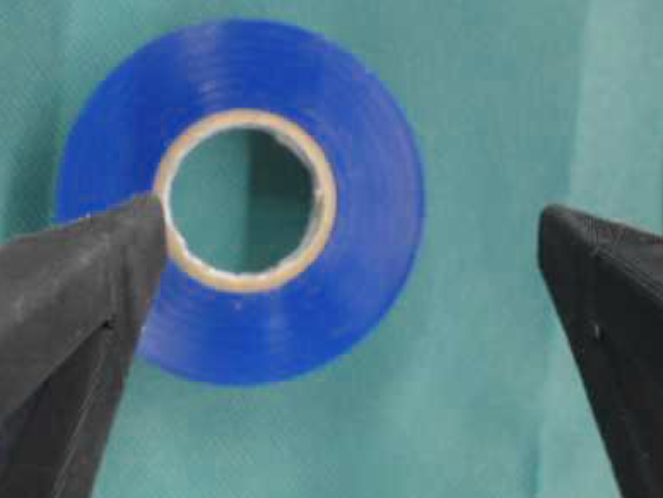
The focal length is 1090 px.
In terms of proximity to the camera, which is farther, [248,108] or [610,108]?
[610,108]

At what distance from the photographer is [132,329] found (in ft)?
0.493

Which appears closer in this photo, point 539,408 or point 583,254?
point 583,254

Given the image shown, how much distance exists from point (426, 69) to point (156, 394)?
3.64 inches

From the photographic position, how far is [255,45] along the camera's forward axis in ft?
0.722

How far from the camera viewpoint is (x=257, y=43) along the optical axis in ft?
0.722

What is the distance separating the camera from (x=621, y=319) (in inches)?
5.32

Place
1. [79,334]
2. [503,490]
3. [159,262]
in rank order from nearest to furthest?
1. [79,334]
2. [159,262]
3. [503,490]

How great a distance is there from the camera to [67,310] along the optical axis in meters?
0.123

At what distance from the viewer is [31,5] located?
22.9 cm

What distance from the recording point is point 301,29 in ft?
0.724

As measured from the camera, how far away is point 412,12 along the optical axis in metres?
0.240

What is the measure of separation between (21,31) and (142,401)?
83 millimetres

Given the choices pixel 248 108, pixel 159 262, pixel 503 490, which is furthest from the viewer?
pixel 503 490

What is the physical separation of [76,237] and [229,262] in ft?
0.318

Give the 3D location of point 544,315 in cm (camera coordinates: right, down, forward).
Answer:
(4.8, 1.5, 24.6)

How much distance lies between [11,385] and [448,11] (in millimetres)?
160

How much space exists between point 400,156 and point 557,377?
6.5 centimetres

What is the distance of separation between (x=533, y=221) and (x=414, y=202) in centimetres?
3.5

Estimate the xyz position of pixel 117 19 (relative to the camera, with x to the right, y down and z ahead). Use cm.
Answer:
(-4.6, -4.9, 23.2)

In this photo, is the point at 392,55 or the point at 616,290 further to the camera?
the point at 392,55

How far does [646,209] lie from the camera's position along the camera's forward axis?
0.816ft

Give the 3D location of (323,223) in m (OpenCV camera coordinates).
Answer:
(-0.002, -0.005, 0.223)
